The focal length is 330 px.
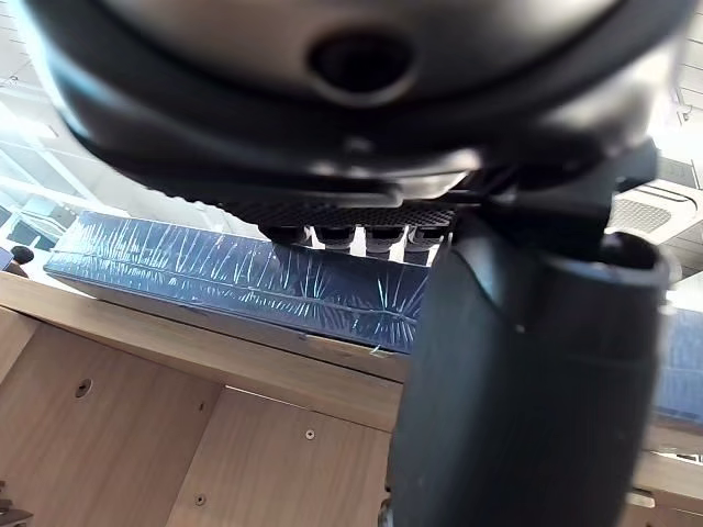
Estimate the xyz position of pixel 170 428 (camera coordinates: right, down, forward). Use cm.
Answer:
(-21.3, 16.1, 35.8)

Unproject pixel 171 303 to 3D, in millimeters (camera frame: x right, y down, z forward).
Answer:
(-77, 9, 130)

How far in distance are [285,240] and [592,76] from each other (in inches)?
4.09

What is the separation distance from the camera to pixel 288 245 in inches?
4.94

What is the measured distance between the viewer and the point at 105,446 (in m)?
0.273

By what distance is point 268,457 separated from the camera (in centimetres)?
42.2

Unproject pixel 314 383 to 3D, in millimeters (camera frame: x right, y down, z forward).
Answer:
(-23, 47, 149)

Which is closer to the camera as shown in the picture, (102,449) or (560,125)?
(560,125)

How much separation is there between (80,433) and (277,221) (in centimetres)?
27.2

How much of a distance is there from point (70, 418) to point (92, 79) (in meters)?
0.284

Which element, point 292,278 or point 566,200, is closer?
point 566,200

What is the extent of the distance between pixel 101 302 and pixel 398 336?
0.158 metres

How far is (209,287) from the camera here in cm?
12.7

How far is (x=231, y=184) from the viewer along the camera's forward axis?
0.055 metres

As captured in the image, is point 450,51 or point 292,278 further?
point 292,278

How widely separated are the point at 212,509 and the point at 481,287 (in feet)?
1.598

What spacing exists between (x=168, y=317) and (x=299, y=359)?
0.066m

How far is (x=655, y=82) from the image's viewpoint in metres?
0.040

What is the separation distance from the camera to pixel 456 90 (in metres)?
0.041

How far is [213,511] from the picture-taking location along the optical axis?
0.396 m

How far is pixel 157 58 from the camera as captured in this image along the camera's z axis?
4.0 centimetres

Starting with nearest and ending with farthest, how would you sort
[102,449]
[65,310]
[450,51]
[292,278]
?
[450,51] < [292,278] < [65,310] < [102,449]

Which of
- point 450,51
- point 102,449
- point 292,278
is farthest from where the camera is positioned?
point 102,449
